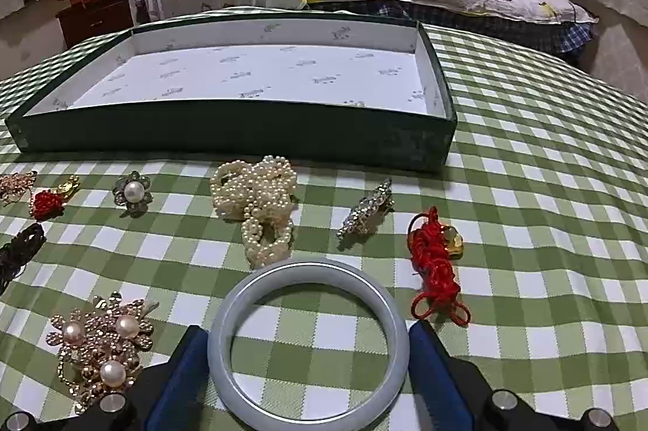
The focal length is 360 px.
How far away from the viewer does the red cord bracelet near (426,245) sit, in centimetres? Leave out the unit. 13.6
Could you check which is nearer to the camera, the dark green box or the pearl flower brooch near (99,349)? pearl flower brooch
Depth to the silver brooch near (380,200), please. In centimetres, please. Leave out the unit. 15.4
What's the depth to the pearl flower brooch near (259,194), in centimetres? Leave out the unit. 14.6
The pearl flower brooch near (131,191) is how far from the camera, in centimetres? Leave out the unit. 16.0
